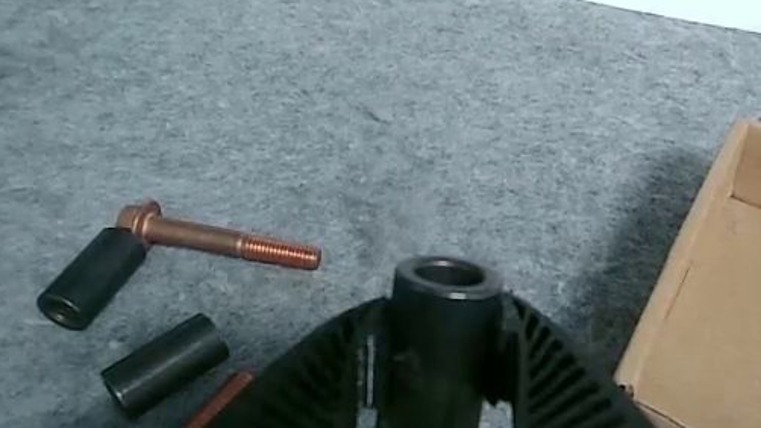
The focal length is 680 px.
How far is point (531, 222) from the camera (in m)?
0.29
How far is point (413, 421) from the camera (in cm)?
12.2
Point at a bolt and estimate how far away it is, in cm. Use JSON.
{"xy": [143, 219], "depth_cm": 25.4}
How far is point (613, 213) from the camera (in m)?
0.30
